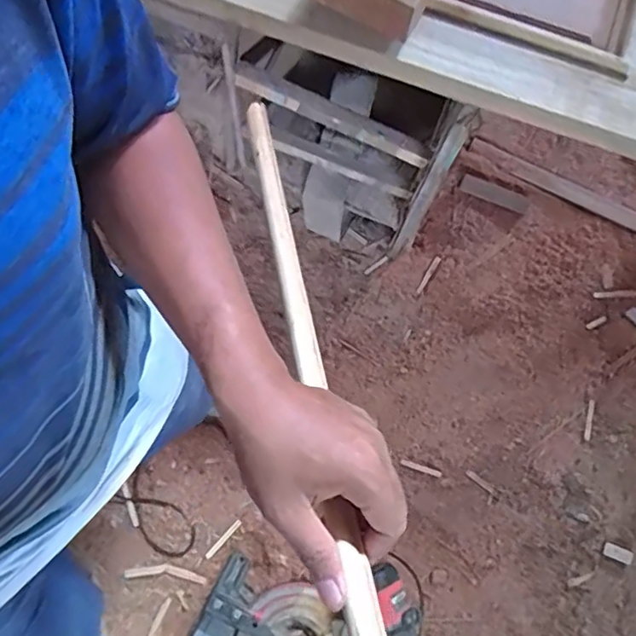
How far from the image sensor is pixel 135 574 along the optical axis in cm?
138.9

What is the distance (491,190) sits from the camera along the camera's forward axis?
164.2 centimetres

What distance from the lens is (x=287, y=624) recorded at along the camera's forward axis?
131.9 centimetres

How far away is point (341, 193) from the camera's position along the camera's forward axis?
1.42 meters

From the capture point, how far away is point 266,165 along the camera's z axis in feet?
2.00

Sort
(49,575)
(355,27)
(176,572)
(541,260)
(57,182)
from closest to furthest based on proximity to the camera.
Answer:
(57,182) → (49,575) → (355,27) → (176,572) → (541,260)

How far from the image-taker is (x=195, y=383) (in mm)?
793

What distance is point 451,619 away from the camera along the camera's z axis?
1407 mm

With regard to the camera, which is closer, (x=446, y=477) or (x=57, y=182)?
(x=57, y=182)

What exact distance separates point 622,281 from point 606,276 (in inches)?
1.85

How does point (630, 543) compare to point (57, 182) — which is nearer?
point (57, 182)

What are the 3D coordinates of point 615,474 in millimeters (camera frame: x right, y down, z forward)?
(762, 400, 1496)

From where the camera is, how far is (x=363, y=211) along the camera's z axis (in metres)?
1.45

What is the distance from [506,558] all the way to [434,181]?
0.95m

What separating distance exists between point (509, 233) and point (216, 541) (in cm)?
112.0

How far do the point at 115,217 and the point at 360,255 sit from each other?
1.26 metres

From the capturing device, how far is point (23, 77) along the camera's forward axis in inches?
9.91

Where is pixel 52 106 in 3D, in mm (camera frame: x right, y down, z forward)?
(-124, -99, 273)

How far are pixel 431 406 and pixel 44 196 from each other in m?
1.36

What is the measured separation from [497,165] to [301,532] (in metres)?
1.52

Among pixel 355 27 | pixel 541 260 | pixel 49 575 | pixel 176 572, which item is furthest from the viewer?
pixel 541 260

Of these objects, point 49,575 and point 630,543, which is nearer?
point 49,575

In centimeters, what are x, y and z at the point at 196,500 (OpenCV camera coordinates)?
(-30.0, 45.0, 144.5)
